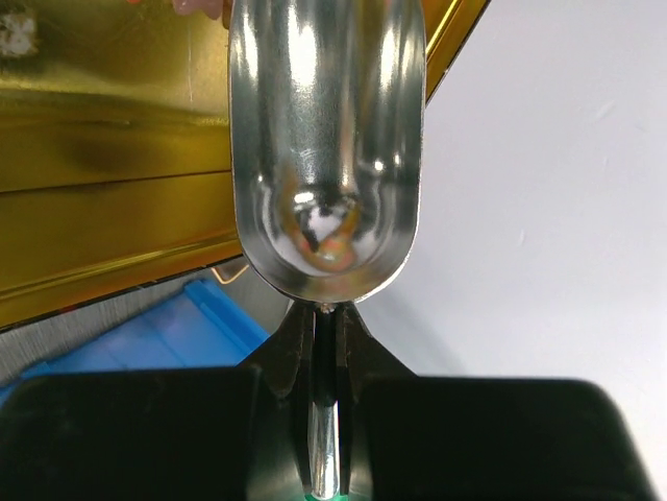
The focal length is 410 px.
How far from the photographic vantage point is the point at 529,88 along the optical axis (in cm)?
44.7

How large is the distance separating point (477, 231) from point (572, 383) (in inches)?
21.96

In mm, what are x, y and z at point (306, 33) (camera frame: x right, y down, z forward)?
(-8, -60, 113)

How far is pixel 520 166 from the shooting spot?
489 mm

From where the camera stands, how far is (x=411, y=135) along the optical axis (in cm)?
12.4

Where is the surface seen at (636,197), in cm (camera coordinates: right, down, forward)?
(32.1, -5.6, 43.0)

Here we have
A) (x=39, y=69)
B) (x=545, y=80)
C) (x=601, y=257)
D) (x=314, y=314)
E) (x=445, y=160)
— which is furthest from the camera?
(x=445, y=160)

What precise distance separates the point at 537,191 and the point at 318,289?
1.484 feet

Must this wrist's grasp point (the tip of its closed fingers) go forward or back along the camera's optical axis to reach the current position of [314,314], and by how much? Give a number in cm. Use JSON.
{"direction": "back", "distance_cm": 3.5}

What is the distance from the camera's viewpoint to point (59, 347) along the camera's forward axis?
0.993 feet

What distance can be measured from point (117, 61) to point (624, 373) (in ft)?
2.063

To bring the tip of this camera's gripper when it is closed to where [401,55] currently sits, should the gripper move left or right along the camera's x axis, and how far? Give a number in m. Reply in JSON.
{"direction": "right", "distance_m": 0.022}

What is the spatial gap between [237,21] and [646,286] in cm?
52.8

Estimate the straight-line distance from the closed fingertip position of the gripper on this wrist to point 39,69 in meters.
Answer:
0.158

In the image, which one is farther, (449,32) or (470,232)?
(470,232)

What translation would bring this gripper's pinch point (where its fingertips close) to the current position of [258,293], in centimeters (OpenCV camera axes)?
(-9.9, 4.0, 39.6)

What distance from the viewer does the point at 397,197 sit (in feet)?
0.417

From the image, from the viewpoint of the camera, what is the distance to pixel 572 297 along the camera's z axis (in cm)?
51.9

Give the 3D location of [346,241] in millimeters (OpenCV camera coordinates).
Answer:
(4, -3, 127)

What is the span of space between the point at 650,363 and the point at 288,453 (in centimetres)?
59.4

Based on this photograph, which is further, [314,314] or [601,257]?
[601,257]

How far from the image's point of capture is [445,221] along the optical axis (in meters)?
0.586

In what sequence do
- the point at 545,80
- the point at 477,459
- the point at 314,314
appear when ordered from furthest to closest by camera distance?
the point at 545,80 > the point at 314,314 > the point at 477,459

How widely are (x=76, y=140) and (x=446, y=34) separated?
0.212 metres

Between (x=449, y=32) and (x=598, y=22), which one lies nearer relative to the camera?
(x=449, y=32)

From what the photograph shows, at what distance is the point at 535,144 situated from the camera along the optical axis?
1.539 ft

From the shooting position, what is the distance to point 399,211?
0.419ft
